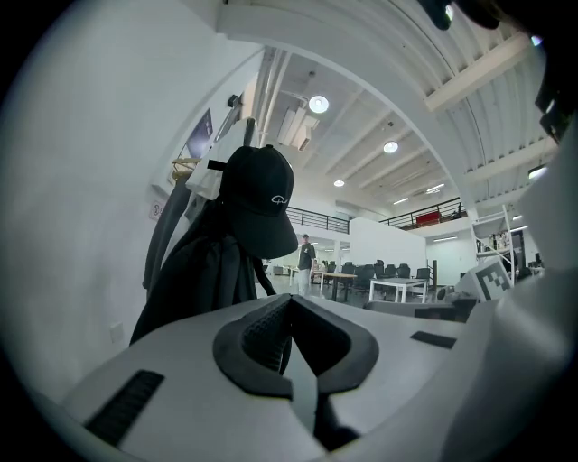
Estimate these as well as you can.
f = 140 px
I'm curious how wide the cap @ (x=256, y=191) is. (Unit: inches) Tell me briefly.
My estimate is 4.7 inches.
